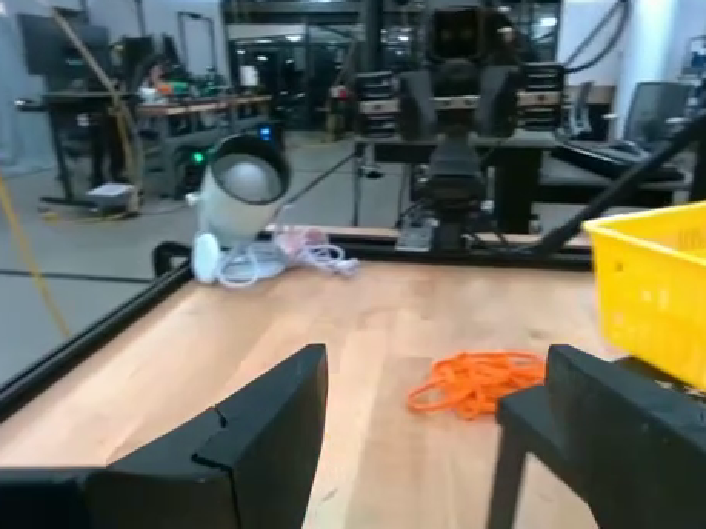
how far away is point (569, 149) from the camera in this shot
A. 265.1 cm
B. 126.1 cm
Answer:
B
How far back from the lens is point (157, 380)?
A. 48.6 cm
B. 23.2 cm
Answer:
A
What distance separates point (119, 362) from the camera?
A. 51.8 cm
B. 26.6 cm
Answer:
A
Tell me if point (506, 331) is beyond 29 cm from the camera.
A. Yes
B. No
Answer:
A
